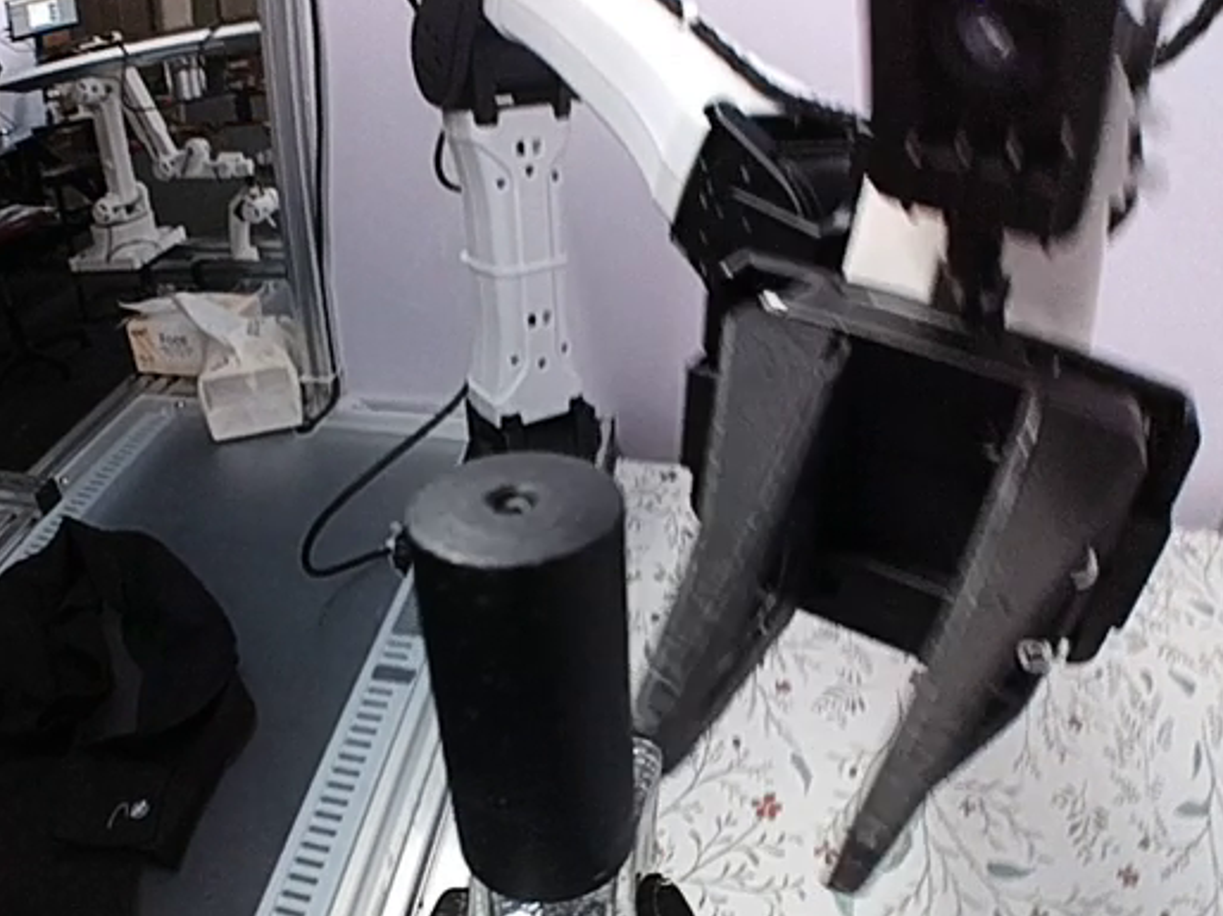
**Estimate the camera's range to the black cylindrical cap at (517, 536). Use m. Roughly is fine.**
Approx. 0.05m

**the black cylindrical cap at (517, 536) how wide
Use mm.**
Approx. 13mm

